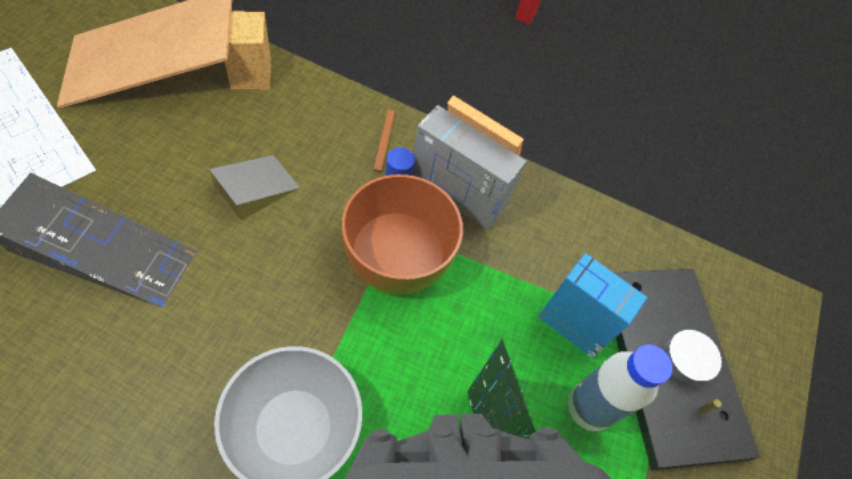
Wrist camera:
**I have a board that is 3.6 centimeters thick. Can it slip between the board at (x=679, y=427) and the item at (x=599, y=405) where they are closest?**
nope

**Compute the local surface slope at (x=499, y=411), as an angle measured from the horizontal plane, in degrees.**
90

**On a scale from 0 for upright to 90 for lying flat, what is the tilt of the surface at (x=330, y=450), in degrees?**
38

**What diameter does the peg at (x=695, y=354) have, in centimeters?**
5.0

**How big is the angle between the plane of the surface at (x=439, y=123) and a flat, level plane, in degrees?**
0

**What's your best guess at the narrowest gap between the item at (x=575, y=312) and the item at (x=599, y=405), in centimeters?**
2.4

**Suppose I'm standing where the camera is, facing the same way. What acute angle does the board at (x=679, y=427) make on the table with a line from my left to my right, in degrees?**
84

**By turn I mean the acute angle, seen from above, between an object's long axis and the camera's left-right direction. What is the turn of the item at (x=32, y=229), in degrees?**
18

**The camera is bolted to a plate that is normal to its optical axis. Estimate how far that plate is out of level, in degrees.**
30

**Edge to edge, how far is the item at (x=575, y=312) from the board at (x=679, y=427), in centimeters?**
0.6

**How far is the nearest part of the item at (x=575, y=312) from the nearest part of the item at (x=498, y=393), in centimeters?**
6.6

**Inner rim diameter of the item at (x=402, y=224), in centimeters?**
11.0

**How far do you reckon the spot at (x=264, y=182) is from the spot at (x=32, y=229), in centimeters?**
21.2

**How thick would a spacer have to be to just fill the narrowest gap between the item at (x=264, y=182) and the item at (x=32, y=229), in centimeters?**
5.3

